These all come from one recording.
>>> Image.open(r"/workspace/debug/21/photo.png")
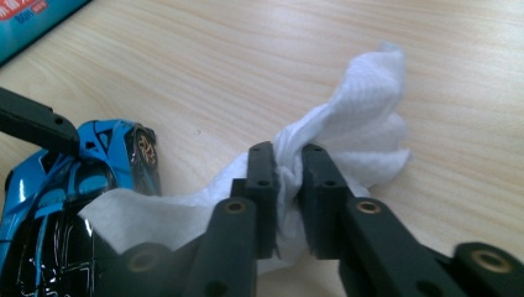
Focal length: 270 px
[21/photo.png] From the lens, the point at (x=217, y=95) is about 171 mm away.
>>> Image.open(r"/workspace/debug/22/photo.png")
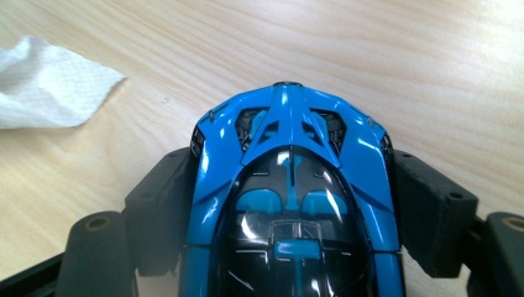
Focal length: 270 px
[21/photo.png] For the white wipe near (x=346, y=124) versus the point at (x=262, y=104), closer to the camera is the white wipe near (x=346, y=124).
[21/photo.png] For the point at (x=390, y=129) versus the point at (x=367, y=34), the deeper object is the point at (x=367, y=34).
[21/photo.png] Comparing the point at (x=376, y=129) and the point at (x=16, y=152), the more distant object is the point at (x=16, y=152).
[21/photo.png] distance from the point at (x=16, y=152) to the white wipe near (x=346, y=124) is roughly 203 mm
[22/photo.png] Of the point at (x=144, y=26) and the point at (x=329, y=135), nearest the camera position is the point at (x=329, y=135).
